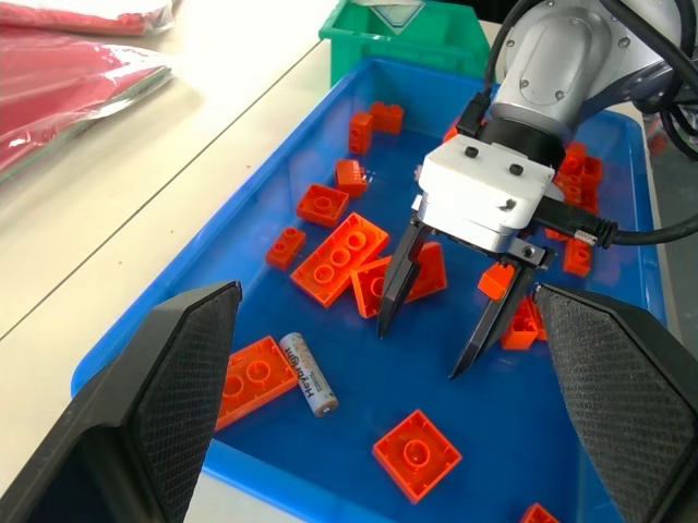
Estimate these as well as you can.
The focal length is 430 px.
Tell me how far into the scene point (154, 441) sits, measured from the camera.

~6.0 centimetres

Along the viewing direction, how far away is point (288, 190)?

~27.8 centimetres

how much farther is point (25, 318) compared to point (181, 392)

~17.3 centimetres

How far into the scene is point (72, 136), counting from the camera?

~35.1 centimetres

